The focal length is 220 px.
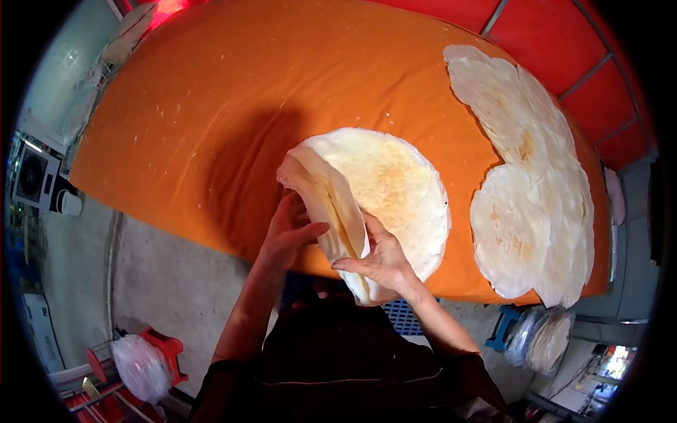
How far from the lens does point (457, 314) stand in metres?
1.342

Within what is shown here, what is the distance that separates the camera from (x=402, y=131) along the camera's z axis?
509 mm

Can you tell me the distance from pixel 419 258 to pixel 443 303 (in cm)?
118.7

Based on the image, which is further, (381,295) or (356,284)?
(381,295)

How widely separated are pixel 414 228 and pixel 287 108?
42.2 cm

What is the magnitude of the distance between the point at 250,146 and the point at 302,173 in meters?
0.158

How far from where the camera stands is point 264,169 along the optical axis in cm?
46.1

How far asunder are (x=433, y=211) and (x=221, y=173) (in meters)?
0.500

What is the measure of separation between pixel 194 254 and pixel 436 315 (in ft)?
4.527

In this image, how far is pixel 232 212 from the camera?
0.439 m

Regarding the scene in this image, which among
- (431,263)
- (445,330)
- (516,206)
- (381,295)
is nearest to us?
(445,330)

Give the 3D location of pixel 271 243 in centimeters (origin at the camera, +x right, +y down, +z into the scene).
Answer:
(-8.2, 3.9, 26.9)

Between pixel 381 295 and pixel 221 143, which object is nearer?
pixel 381 295

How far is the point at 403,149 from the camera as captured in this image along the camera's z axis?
48.2 cm

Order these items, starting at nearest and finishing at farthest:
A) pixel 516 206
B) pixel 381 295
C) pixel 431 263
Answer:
pixel 381 295 → pixel 431 263 → pixel 516 206

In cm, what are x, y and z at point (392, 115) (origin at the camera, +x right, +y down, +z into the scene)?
(15.2, -25.8, 51.6)

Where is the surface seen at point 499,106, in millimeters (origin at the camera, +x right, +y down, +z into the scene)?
(613, -397, 557)

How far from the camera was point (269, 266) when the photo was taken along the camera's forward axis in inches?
10.54

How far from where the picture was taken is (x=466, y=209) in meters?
0.486

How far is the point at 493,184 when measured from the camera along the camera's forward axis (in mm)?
493

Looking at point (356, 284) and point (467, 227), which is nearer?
point (356, 284)

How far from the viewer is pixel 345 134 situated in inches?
18.90

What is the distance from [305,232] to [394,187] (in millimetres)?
271
